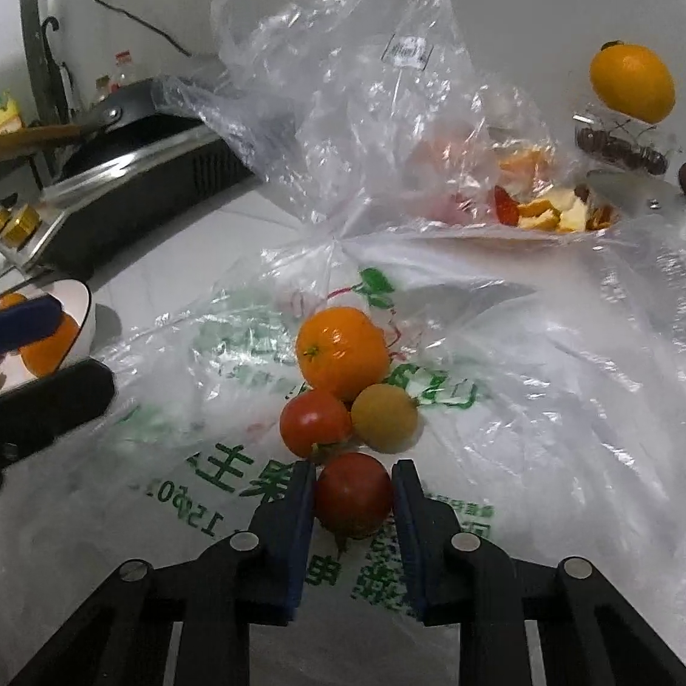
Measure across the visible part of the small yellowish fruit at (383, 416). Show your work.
True size ≈ 2.8 cm
Edge pixels: (354, 403), (418, 433)
Apparent size = √((418 − 354)² + (433 − 403)²) = 71 px
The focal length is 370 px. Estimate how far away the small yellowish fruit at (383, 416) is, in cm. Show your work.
Distance = focal length × true size / apparent size = 370 × 2.8 / 71 = 14.6 cm
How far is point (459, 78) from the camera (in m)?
0.20
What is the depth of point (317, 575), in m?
0.12
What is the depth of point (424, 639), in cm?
10.0
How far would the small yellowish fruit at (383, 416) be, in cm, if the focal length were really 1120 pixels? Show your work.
Distance = focal length × true size / apparent size = 1120 × 2.8 / 71 = 44.2 cm
